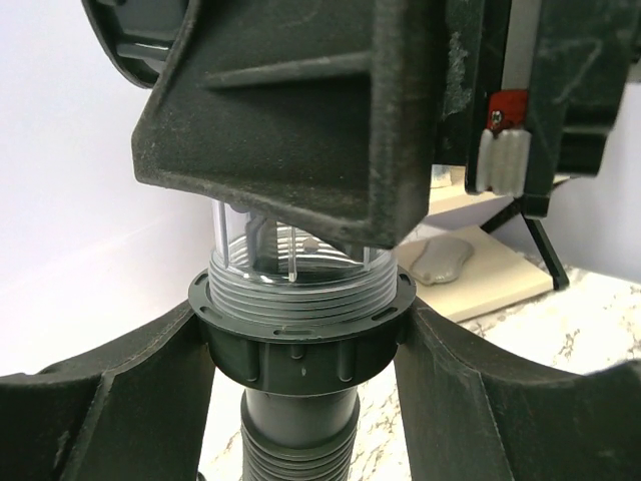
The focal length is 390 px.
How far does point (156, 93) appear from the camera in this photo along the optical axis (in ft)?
0.296

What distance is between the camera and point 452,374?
2.95 inches

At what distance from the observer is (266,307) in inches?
3.75

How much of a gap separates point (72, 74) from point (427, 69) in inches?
24.60

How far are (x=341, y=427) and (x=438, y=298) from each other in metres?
0.581

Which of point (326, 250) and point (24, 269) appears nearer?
point (326, 250)

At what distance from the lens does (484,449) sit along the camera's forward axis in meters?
0.063

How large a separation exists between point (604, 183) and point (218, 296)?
771 millimetres

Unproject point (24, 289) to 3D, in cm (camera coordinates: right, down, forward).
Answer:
(-42.5, 6.2, 55.2)

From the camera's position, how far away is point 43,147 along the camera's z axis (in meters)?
0.530

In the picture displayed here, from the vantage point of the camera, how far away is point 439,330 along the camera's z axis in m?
0.098

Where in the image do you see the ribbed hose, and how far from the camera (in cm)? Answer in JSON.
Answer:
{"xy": [297, 456], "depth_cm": 12.0}

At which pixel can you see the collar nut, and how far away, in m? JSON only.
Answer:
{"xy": [301, 351], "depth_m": 0.095}

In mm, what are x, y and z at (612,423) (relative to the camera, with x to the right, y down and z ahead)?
(29, 18, 39)

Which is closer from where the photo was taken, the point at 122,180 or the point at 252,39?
the point at 252,39

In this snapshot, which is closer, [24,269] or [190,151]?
[190,151]

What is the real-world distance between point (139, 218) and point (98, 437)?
0.630 meters

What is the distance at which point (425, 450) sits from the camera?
94mm

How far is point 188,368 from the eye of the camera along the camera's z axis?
10.6cm
